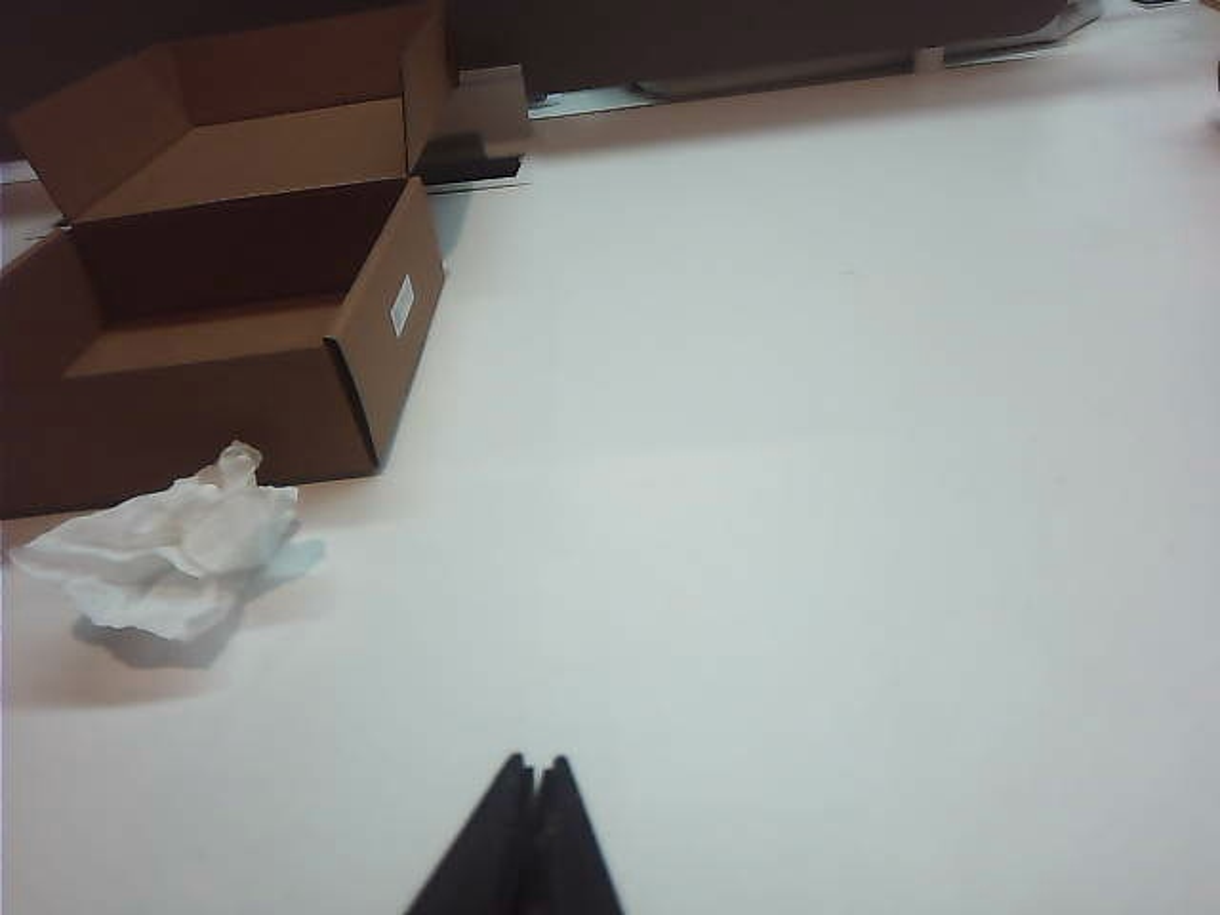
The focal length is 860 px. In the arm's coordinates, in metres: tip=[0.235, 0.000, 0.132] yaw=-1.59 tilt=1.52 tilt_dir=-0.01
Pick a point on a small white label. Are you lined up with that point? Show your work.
Small white label: pixel (401, 313)
Where the gripper would land if it went straight down: below the picture
Gap right in the picture ≈ -0.111 m
Gap up in the picture ≈ 0.310 m
Picture right, in the arm's axes = (cos(yaw), sin(yaw)) = (cos(-1.59), sin(-1.59)) = (-0.019, -1.000)
Picture up, in the arm's axes = (-sin(yaw), cos(yaw)) = (1.000, -0.019)
Move = gap right × picture right + gap up × picture up = -0.111 × (-0.019, -1.000) + 0.310 × (1.000, -0.019) = (0.312, 0.105) m
Target = tip + move = (0.235, 0.000) + (0.312, 0.105) = (0.547, 0.105) m
Distance to move = √(0.312² + 0.105²) = 0.329 m
Lined up (within 0.02 m)? 0.329 ≥ 0.02, so no
